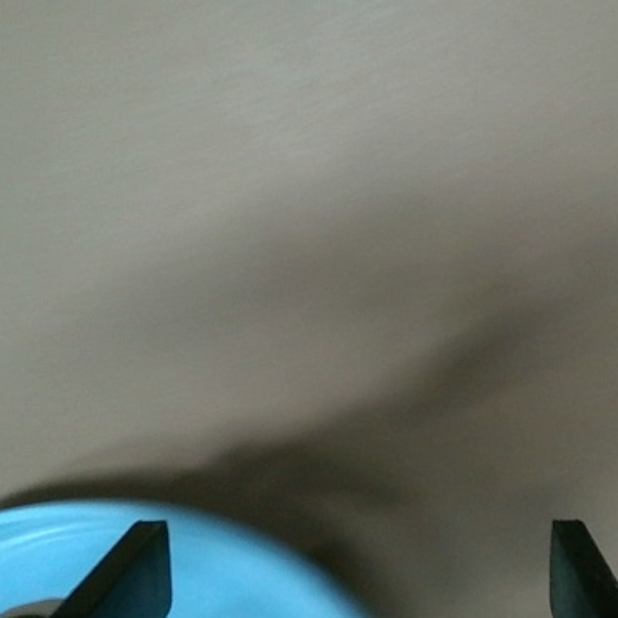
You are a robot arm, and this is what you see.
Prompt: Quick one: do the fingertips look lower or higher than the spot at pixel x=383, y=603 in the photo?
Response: higher

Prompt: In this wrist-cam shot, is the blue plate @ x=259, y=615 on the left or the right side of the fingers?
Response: left

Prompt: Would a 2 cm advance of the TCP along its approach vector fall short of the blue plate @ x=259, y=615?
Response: yes

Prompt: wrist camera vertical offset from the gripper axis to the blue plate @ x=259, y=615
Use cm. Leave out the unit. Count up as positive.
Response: -4.5

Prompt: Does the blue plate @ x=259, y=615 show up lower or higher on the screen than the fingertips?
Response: lower

